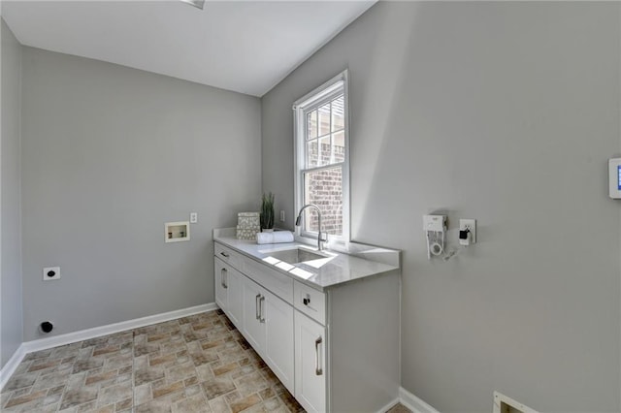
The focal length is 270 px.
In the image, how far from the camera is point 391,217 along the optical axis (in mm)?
1769

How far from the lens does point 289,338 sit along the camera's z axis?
1.68m

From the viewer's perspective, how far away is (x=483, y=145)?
1315mm

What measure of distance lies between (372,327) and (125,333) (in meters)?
2.47

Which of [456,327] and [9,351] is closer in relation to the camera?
[456,327]

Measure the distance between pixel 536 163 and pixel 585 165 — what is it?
0.50 ft

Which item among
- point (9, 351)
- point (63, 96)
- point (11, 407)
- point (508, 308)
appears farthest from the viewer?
point (63, 96)

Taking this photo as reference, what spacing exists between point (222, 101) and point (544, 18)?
2.97 meters

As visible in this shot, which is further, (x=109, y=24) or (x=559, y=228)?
(x=109, y=24)

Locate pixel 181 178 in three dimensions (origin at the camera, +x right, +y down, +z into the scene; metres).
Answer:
(-1.44, -0.31, 2.98)

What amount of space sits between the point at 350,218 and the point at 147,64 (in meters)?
2.52

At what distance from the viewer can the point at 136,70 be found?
2.74 m

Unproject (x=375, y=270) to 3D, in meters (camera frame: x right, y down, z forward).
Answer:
(0.39, 0.39, 1.63)

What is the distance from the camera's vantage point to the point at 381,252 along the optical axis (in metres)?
1.79

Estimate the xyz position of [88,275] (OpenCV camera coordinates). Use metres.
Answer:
(-2.11, 0.66, 2.54)

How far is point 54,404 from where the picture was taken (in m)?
1.71

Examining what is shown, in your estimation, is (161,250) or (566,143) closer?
(566,143)

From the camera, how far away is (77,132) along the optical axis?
2.49 meters

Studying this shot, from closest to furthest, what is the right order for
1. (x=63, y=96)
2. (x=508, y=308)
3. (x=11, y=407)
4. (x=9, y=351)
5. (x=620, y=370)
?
1. (x=620, y=370)
2. (x=508, y=308)
3. (x=11, y=407)
4. (x=9, y=351)
5. (x=63, y=96)

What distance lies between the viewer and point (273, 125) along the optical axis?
3.24 metres

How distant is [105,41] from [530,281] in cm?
340

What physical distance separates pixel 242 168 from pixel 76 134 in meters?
1.60

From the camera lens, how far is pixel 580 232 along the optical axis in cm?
103
